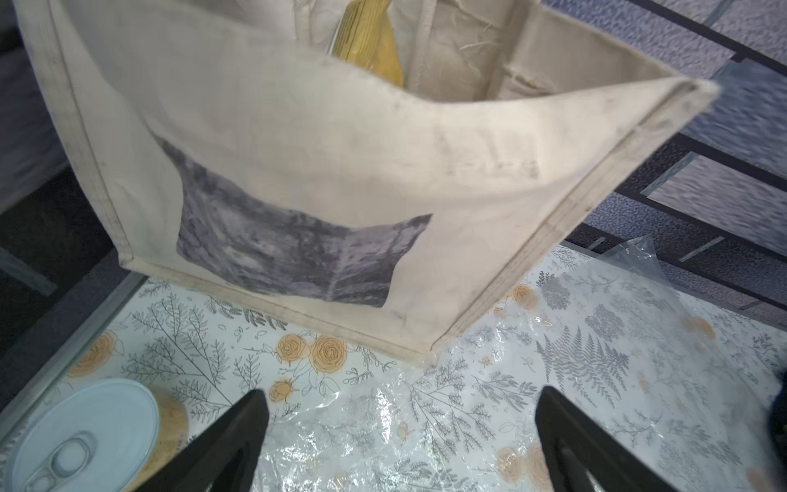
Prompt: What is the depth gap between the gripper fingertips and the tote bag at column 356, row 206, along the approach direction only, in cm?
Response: 3.5cm

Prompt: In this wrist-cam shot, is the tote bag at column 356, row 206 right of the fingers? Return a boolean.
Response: false

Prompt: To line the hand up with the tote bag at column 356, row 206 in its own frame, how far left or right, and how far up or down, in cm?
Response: left by 1.5cm and up by 5.4cm

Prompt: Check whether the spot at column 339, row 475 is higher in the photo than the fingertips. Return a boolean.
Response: false

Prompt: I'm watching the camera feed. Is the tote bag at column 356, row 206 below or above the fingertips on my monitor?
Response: above

